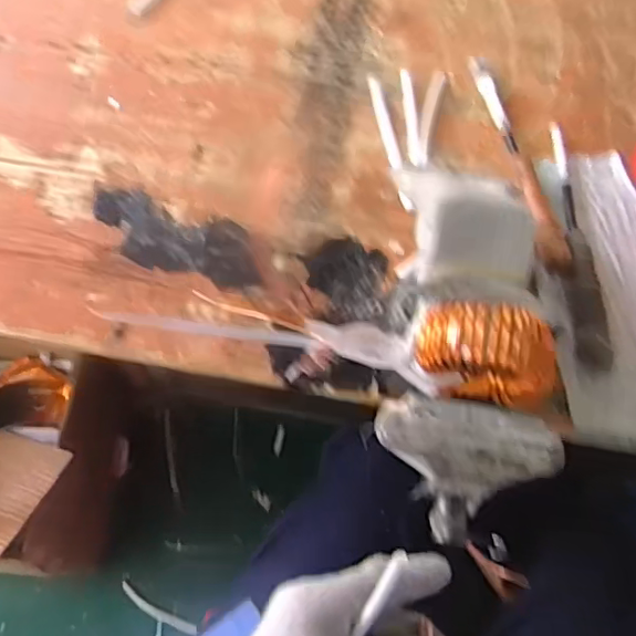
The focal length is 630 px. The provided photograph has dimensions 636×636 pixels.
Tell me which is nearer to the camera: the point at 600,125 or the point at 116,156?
the point at 116,156

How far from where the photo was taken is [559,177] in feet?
1.964

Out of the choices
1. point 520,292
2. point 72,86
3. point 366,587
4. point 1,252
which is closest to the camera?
point 366,587

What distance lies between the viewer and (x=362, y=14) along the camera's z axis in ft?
2.314

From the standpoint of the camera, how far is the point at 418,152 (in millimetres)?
611

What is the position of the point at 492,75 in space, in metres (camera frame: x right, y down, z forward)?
(0.190, -0.265, 0.671)

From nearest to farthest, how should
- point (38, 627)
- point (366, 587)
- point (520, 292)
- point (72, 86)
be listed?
1. point (366, 587)
2. point (520, 292)
3. point (72, 86)
4. point (38, 627)

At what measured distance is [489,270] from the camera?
0.431 m

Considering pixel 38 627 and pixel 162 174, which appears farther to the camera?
pixel 38 627

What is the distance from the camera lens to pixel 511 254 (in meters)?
0.432

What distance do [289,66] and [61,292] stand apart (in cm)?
33.7

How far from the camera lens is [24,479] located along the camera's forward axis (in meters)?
0.869

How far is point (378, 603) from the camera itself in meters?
0.360

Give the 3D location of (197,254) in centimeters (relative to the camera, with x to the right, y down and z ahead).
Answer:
(-10.8, -5.7, 55.7)

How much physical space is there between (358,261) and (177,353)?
0.588 feet

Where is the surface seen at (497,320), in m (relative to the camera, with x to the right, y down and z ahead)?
(0.097, 0.001, 0.339)

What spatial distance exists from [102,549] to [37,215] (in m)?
0.789

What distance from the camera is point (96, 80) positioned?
2.110ft

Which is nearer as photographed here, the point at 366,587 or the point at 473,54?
the point at 366,587

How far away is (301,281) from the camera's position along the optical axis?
21.65 inches

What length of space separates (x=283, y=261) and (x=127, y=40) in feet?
1.072

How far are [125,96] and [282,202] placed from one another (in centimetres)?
21.2

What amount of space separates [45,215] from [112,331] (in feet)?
0.456
